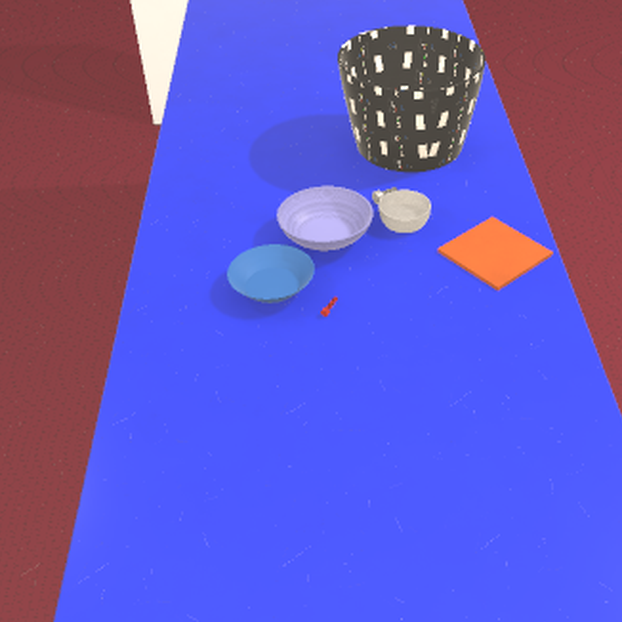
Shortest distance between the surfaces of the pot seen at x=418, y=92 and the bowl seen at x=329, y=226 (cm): 10.8 cm
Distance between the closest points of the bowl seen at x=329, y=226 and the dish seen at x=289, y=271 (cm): 0.9 cm
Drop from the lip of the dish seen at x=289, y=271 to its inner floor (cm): 2.2 cm
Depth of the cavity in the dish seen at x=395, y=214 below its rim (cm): 2.0 cm
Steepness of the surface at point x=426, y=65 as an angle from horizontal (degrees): 80°
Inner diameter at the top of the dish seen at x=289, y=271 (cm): 10.3 cm
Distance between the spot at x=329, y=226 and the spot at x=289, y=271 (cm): 10.5 cm
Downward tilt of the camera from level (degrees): 42°
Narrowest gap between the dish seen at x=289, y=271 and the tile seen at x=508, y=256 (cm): 16.6 cm
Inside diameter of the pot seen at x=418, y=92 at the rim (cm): 20.2 cm
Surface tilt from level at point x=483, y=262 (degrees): 1°
